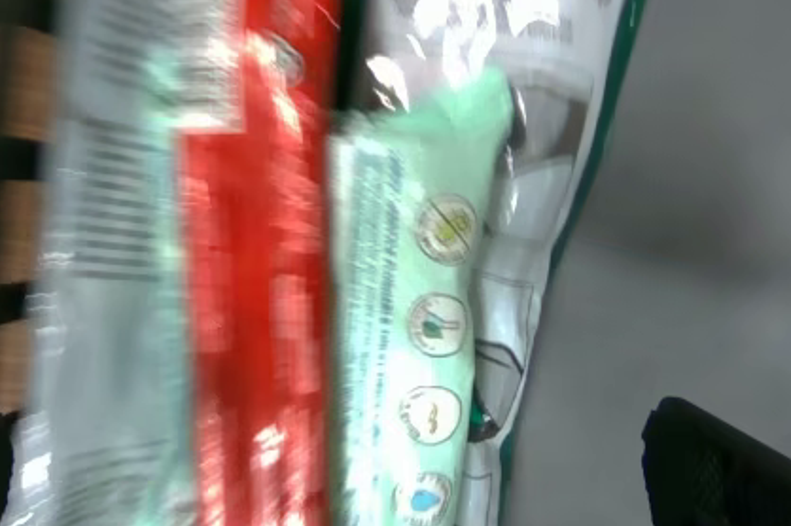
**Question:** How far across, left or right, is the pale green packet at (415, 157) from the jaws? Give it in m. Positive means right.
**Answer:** +0.018

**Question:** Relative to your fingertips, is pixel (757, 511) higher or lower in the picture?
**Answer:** lower

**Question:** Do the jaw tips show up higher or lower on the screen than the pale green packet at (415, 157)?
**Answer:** lower

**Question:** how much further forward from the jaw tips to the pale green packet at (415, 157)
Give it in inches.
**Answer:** 1.9

